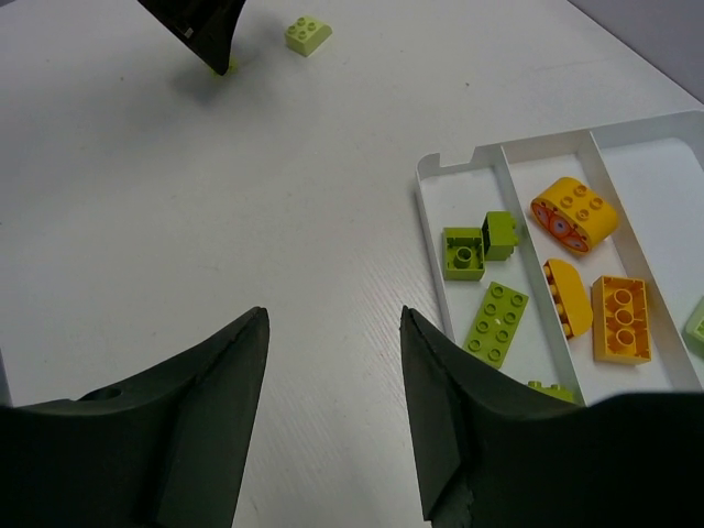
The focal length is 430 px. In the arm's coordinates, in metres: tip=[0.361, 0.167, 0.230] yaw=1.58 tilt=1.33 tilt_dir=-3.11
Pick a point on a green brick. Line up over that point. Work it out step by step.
Green brick: pixel (497, 319)
Where the gripper would land: (366, 406)
Gap right in the image ~ 0.104 m
Gap up in the image ~ 0.062 m
Image right, in the arm's axes = (cos(yaw), sin(yaw)) = (cos(1.58), sin(1.58)) = (-0.009, 1.000)
Image up, in the arm's axes = (-sin(yaw), cos(yaw)) = (-1.000, -0.009)
Move = gap right * image right + gap up * image up = 0.104 * (-0.009, 1.000) + 0.062 * (-1.000, -0.009) = (-0.063, 0.103) m
Goal = tip + move = (0.361, 0.167) + (-0.063, 0.103) = (0.298, 0.270) m
Distance to move = sqrt((-0.063)**2 + 0.103**2) = 0.121 m
Lined up already (within 0.02 m)? 0.121 >= 0.02, so no
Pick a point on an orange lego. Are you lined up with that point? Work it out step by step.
Orange lego: pixel (619, 303)
Where the gripper would land: (366, 406)
Gap right in the image ~ 0.198 m
Gap up in the image ~ 0.072 m
Image right, in the arm's axes = (cos(yaw), sin(yaw)) = (cos(1.58), sin(1.58)) = (-0.009, 1.000)
Image up, in the arm's axes = (-sin(yaw), cos(yaw)) = (-1.000, -0.009)
Move = gap right * image right + gap up * image up = 0.198 * (-0.009, 1.000) + 0.072 * (-1.000, -0.009) = (-0.074, 0.197) m
Goal = tip + move = (0.361, 0.167) + (-0.074, 0.197) = (0.287, 0.364) m
Distance to move = sqrt((-0.074)**2 + 0.197**2) = 0.210 m
Lined up (within 0.02 m)? 0.210 >= 0.02, so no
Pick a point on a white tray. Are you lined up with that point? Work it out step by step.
White tray: pixel (641, 164)
Where the gripper would land: (366, 406)
Gap right in the image ~ 0.259 m
Gap up in the image ~ 0.214 m
Image right, in the arm's axes = (cos(yaw), sin(yaw)) = (cos(1.58), sin(1.58)) = (-0.009, 1.000)
Image up, in the arm's axes = (-sin(yaw), cos(yaw)) = (-1.000, -0.009)
Move = gap right * image right + gap up * image up = 0.259 * (-0.009, 1.000) + 0.214 * (-1.000, -0.009) = (-0.216, 0.257) m
Goal = tip + move = (0.361, 0.167) + (-0.216, 0.257) = (0.145, 0.424) m
Distance to move = sqrt((-0.216)**2 + 0.257**2) = 0.336 m
Lined up (within 0.02 m)? 0.336 >= 0.02, so no
